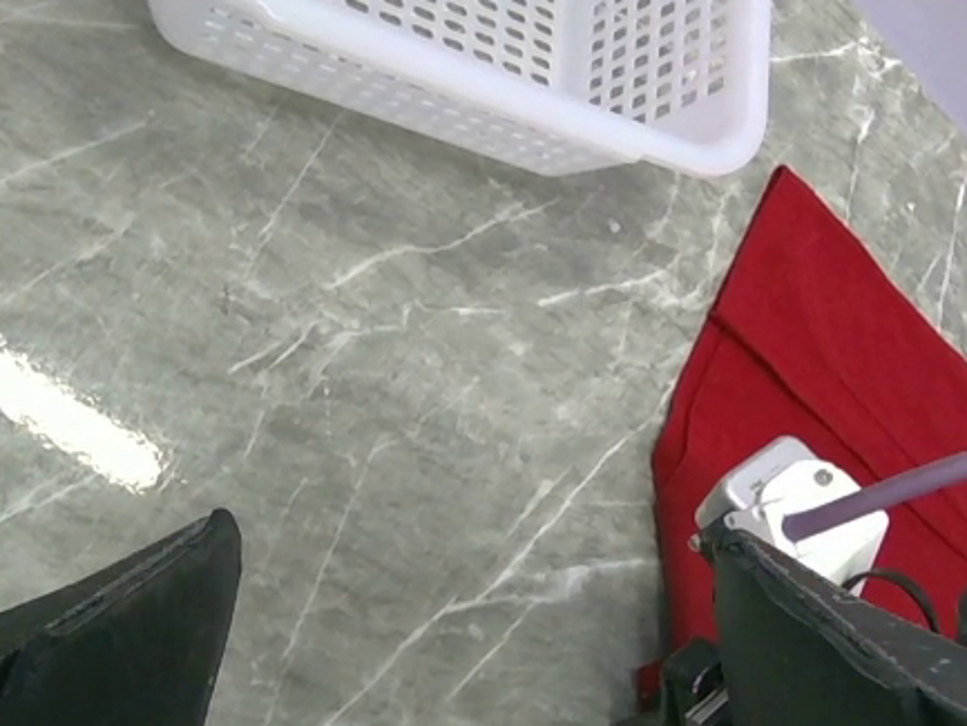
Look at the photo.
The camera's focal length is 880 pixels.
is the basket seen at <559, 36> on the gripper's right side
Yes
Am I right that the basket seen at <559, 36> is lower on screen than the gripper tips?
No
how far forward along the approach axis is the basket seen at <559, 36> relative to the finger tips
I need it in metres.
0.355 metres
